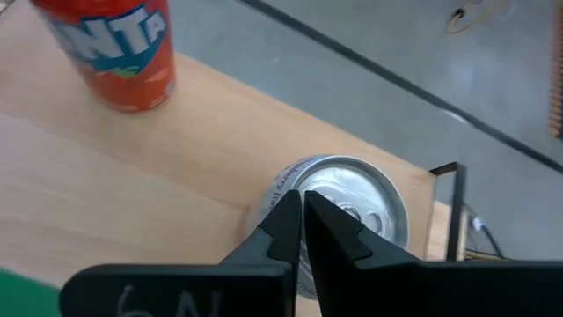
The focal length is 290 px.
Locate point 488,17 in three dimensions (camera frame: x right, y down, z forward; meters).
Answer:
(1.571, -1.044, 2.128)

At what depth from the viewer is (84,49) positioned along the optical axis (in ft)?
0.486

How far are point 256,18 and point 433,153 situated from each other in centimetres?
121.9

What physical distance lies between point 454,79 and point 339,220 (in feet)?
6.961

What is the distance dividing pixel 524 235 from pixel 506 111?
0.798 m

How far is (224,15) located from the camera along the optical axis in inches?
57.52

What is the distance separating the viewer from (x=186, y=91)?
0.792ft

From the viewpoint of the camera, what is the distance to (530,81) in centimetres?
204.2

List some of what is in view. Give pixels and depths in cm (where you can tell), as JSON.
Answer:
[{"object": "silver-topped can", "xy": [352, 207]}, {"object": "red Fanta can", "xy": [119, 47], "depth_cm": 14.9}]

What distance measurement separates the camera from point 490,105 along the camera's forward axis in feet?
6.068

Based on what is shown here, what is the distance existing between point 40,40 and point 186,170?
5.99 inches

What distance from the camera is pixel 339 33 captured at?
165.2 centimetres

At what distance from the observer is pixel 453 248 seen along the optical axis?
230 mm

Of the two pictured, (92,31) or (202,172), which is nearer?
(92,31)

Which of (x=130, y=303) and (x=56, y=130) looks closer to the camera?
(x=130, y=303)

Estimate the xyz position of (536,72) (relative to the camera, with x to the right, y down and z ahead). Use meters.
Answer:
(1.893, -0.616, 2.090)

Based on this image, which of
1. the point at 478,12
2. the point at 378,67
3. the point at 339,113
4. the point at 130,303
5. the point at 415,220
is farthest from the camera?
the point at 478,12

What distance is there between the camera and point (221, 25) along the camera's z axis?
1438 mm
